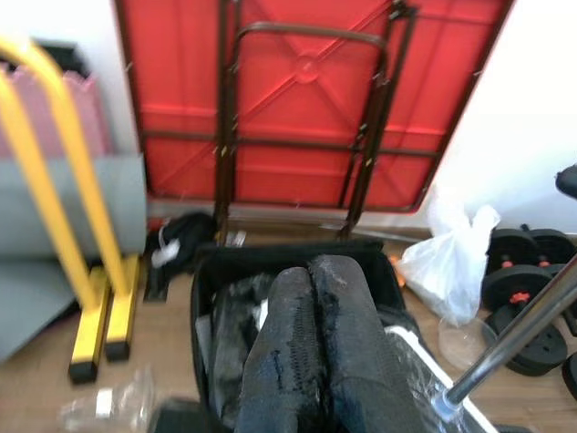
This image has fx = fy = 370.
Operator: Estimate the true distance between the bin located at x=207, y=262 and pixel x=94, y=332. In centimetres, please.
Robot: ~36.7 centimetres
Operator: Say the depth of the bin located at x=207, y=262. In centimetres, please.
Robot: It's about 85.6 centimetres away.
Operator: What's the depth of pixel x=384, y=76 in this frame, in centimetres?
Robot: That's 87.2 centimetres.
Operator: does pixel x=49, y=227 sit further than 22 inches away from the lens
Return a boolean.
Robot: True
